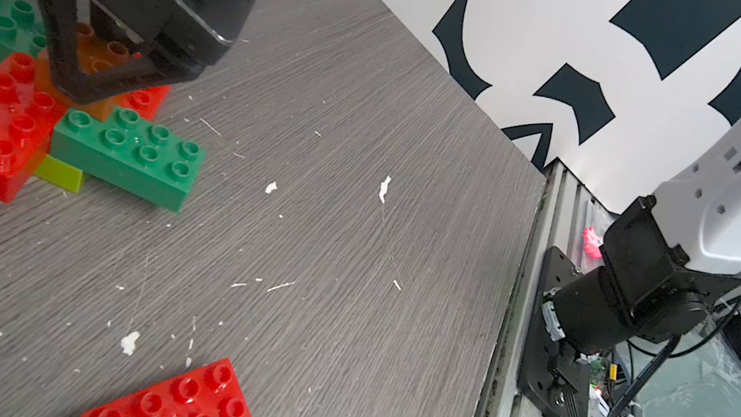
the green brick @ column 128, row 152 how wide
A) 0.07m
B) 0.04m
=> B
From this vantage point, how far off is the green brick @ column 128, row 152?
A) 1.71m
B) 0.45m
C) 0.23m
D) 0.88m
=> C
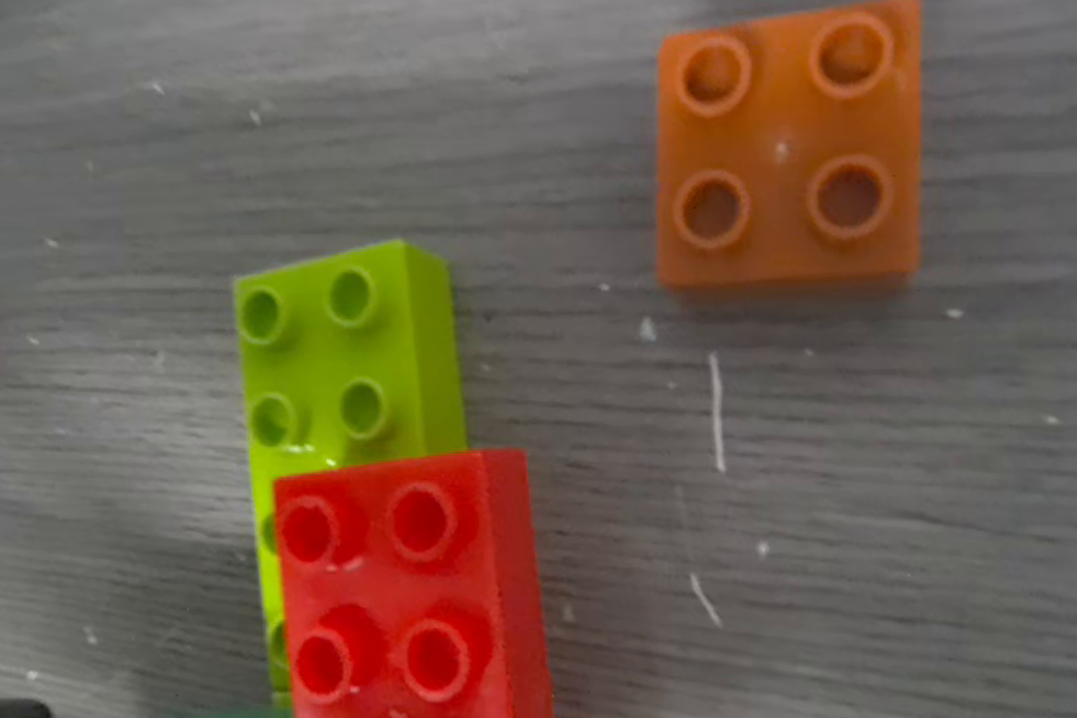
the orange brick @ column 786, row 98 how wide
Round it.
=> 0.03m
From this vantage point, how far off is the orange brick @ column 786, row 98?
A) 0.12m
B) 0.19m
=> A
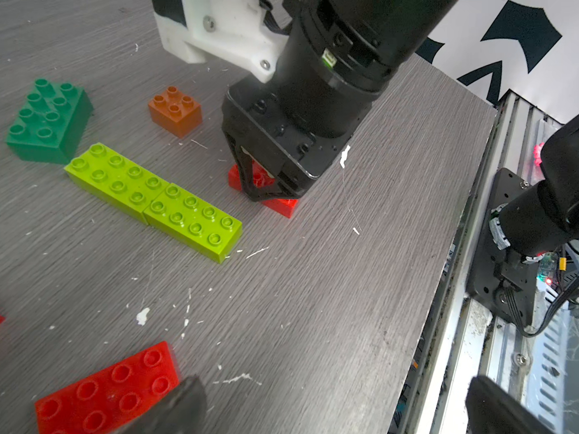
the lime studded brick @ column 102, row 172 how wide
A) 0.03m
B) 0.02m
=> A
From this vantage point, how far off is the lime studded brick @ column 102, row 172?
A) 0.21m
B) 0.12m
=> A
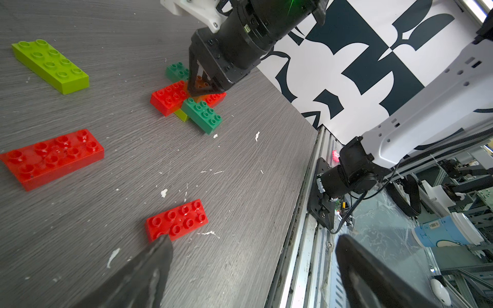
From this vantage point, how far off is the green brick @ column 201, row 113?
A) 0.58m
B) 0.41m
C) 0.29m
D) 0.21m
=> C
